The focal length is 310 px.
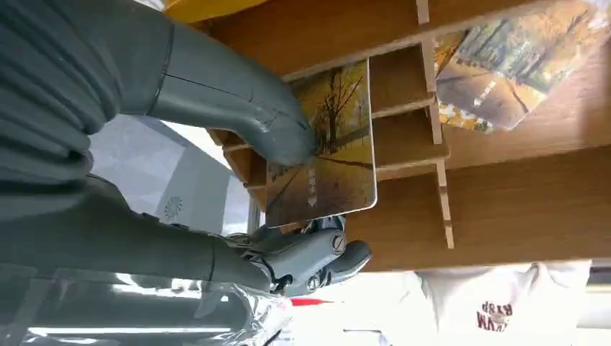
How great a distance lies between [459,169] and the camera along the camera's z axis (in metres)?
0.224

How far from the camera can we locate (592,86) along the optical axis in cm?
16.6

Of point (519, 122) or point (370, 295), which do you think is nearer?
point (519, 122)

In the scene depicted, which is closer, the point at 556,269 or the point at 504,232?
the point at 504,232

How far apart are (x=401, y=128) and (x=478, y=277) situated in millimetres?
714

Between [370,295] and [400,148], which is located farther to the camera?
[370,295]

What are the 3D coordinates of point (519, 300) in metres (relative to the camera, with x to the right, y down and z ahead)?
(0.502, 0.296, 0.726)

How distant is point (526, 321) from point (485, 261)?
0.712 meters

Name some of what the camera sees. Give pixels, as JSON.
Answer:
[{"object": "card", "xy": [328, 148]}]

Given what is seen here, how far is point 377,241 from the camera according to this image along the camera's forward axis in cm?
22.4

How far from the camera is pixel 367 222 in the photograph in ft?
0.764

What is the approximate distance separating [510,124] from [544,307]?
2.547 ft

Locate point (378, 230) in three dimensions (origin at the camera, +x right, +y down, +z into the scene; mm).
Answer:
(53, 40, 227)

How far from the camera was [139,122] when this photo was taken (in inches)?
65.38

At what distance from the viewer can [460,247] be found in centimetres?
20.2

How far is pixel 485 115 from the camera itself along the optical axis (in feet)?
0.602

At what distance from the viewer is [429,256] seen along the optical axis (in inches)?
8.15

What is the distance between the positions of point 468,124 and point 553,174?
6.8 centimetres
